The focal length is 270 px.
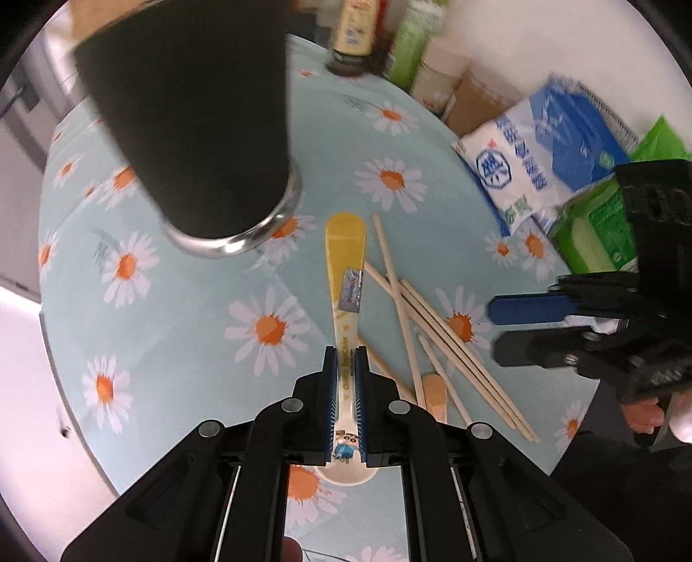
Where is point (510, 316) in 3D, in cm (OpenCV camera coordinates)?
(9.8, 1.7, 14.0)

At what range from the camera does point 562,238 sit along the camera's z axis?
225 millimetres

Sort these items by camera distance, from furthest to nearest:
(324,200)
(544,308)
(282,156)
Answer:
(324,200) → (282,156) → (544,308)

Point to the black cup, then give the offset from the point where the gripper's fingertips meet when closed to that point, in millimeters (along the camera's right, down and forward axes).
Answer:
(190, 116), offset (-61, -102, -56)

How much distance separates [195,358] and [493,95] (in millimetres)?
332

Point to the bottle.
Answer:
(355, 34)

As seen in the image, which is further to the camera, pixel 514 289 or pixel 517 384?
pixel 514 289

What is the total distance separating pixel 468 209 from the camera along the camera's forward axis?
217 millimetres

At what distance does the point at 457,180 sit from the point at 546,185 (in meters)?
0.094

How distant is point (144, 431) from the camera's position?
12.6 centimetres

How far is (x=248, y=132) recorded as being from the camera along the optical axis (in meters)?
0.102

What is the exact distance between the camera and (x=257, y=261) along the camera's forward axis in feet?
0.575

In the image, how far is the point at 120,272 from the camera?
0.155 metres

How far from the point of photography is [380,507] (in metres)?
0.137

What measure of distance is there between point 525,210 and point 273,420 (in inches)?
10.15

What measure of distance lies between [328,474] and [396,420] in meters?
0.084

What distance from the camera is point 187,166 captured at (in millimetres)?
98

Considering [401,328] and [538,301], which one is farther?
[401,328]

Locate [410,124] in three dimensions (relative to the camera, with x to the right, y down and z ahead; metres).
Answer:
(0.066, -0.176, 0.241)

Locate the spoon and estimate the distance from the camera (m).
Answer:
(346,276), 0.125 m
